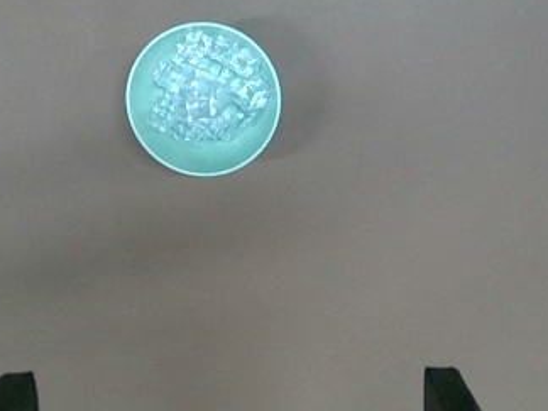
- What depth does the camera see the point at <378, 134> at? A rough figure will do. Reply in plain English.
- Roughly 62 cm.
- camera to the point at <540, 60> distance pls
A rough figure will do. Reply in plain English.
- Somewhere near 60 cm.
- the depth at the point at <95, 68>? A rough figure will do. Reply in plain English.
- It's about 61 cm away.
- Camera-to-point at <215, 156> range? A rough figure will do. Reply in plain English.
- 60 cm or so.
